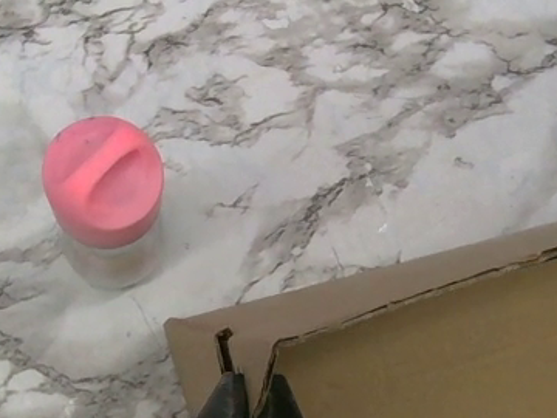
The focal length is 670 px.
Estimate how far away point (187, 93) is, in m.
0.372
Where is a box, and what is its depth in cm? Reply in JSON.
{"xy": [486, 359], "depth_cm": 18.5}
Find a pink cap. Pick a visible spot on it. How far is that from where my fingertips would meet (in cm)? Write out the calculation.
Where the fingertips would meet: pixel (256, 387), depth: about 14.9 cm
Pink cap: pixel (102, 169), depth: about 22.2 cm
Forward = object depth - fingertip depth = 22.2 - 14.9 = 7.3 cm
Right of the fingertips: about -5.5 cm
Down from the fingertips: about -6.3 cm
Total distance = sqrt(forward^2 + right^2 + down^2) = sqrt(7.3^2 + (-5.5)^2 + (-6.3)^2) = 11.1 cm
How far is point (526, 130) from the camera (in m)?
0.413
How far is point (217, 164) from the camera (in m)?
0.370
